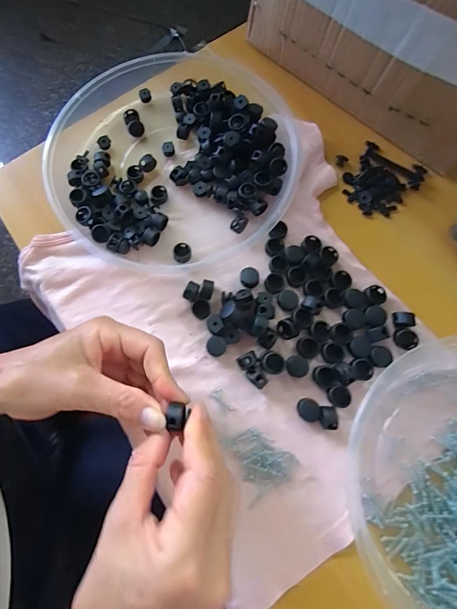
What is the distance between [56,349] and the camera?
0.236 m

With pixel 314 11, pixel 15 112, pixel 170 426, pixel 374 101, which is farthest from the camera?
pixel 15 112

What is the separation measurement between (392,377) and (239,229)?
0.173 m

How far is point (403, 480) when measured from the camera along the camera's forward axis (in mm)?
307

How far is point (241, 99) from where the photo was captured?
32.2cm

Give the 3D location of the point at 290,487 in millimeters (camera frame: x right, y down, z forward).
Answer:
(42, 130, 301)

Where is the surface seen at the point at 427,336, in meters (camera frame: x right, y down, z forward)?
(0.159, 0.019, 0.321)

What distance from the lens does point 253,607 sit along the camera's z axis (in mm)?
286

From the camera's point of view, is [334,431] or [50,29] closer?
[334,431]

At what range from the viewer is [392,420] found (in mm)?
313

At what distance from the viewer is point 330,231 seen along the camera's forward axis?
33.8cm

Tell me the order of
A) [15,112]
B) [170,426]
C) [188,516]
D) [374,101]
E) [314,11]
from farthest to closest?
[15,112], [374,101], [314,11], [170,426], [188,516]

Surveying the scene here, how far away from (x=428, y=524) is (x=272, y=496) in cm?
10.8

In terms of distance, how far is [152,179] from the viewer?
13.32 inches

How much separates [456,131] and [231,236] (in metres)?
0.215

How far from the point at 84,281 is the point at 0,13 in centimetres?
123.9

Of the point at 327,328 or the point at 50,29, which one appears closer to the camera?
the point at 327,328

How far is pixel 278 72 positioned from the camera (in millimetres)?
375

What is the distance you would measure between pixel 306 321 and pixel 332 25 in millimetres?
258

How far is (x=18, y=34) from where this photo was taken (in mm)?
927

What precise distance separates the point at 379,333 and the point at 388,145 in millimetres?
197

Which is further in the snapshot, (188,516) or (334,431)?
(334,431)

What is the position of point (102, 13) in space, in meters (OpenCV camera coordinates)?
(-0.398, -0.917, 0.923)
